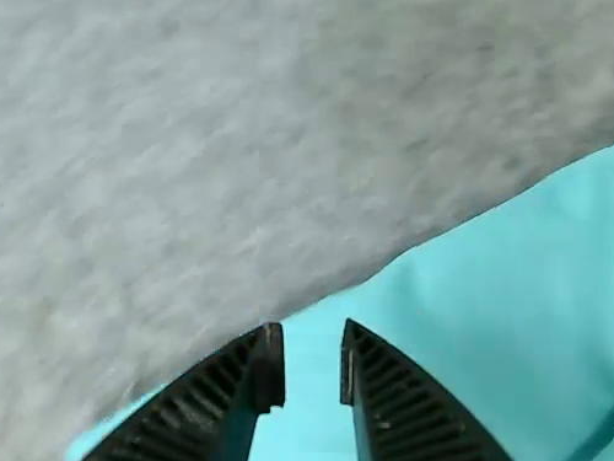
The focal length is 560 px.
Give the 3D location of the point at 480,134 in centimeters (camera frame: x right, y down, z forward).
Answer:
(6.4, -3.5, 20.7)

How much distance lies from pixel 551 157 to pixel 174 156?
13.9 cm

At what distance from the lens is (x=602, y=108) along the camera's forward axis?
204 millimetres

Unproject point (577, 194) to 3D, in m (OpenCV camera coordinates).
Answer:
(0.096, -0.013, 0.201)

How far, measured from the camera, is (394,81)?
8.13 inches

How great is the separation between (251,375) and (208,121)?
0.12m

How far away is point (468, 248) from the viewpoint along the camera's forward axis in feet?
0.67

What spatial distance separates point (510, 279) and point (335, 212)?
69mm

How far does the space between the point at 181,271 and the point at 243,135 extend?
0.06 meters

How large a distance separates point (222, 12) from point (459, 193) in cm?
10.9

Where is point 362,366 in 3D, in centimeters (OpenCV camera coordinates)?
(1.1, 2.7, 11.1)

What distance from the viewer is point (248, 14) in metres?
0.21

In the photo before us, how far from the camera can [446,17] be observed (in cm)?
20.4

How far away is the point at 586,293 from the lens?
0.677 ft

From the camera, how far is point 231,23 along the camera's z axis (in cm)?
20.6

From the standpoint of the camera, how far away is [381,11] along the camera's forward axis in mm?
204

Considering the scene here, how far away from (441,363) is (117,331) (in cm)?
12.7

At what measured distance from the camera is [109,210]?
0.706 ft
